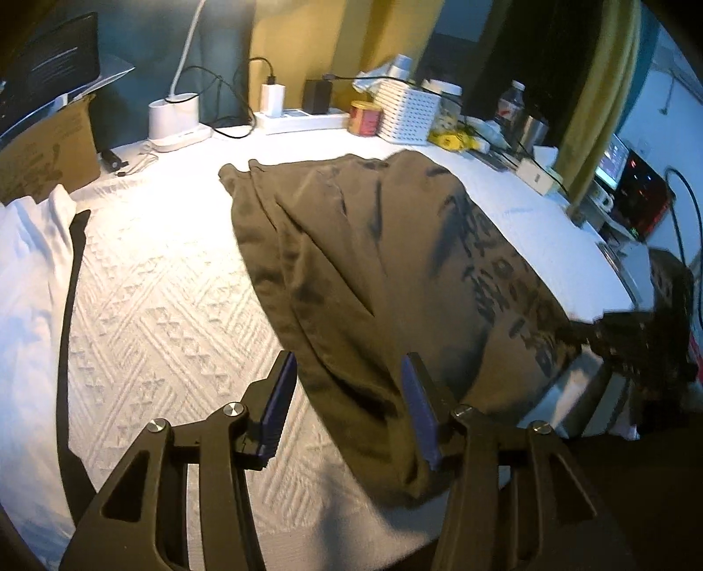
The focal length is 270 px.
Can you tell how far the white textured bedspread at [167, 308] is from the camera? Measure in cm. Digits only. 15.9
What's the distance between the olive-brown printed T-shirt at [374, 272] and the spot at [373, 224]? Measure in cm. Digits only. 6.0
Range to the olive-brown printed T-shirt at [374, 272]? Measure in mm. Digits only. 182
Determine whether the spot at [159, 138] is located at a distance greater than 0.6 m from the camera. no
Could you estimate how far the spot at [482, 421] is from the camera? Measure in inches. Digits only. 2.7
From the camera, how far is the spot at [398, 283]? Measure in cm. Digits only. 17.7
